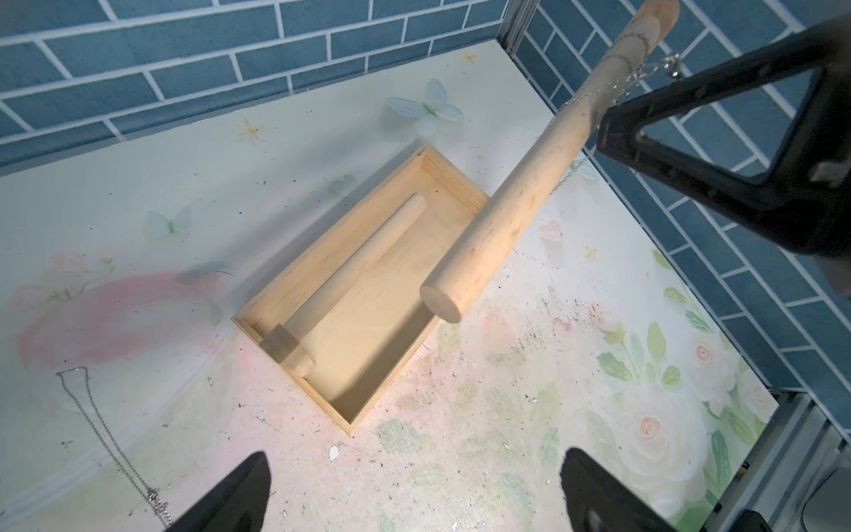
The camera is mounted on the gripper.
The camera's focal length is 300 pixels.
hand lateral shift for the round dowel bar at (x=521, y=194)	Right: 4 cm.
camera depth of the round dowel bar at (x=521, y=194)	11 cm.
fingers-to-round dowel bar at (x=521, y=194) vertical offset, gripper frame	Up: 7 cm.
